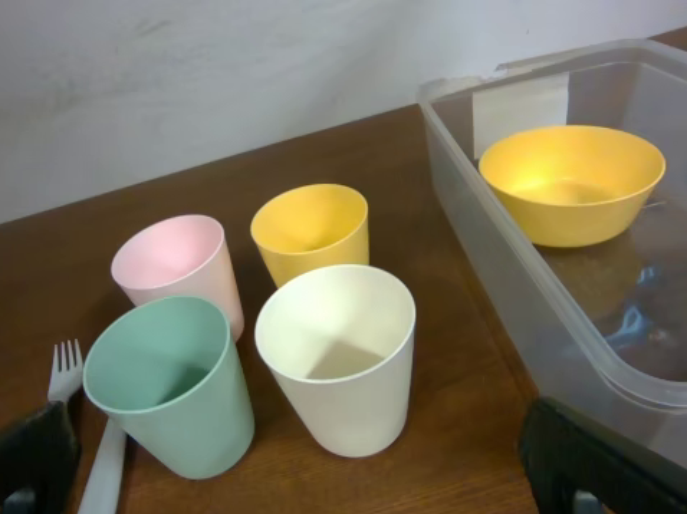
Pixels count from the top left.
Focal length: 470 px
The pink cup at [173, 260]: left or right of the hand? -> Left
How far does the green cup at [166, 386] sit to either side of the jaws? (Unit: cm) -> 8.6cm to the left
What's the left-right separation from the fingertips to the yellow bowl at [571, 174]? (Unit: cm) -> 22.5cm to the right
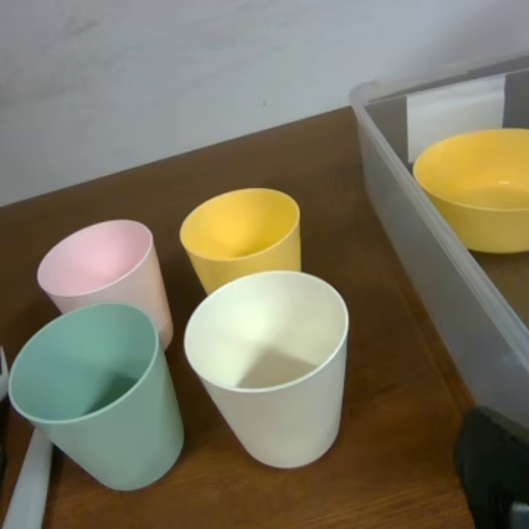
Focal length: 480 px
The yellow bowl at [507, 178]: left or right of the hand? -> Right
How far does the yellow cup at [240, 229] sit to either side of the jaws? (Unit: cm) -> 0.4cm to the right
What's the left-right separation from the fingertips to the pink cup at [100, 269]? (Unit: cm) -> 9.6cm to the left
